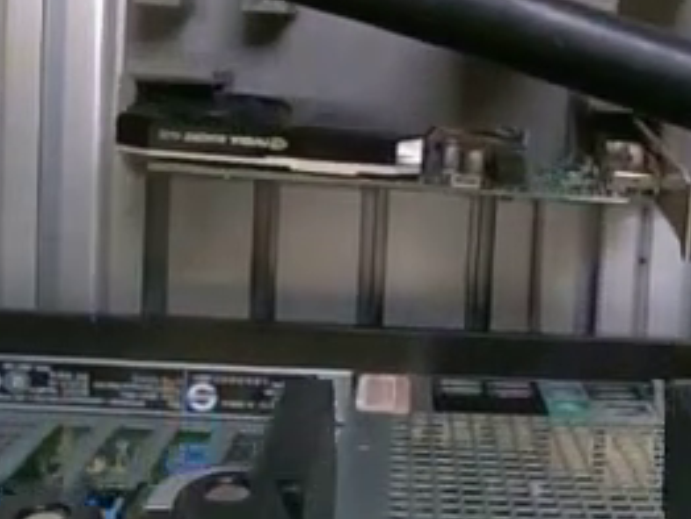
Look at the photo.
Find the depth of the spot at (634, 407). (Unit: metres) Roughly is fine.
0.34 m.
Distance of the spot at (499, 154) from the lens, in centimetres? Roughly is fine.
Looks like 30 cm.
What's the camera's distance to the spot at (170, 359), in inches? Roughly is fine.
About 15 in from the camera.
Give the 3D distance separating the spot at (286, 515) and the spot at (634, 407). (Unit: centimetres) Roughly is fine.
About 25 cm, straight-line.
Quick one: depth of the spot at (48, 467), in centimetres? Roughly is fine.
32 cm from the camera.
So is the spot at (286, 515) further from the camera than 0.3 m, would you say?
nope
